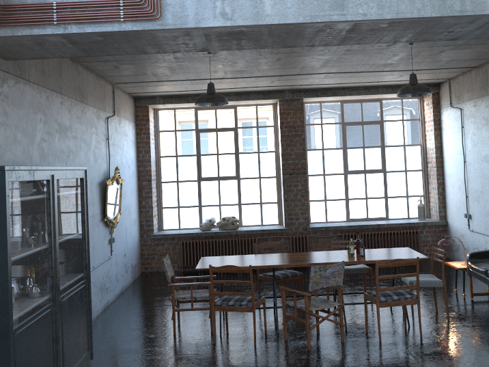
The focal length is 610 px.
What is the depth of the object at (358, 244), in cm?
858.5
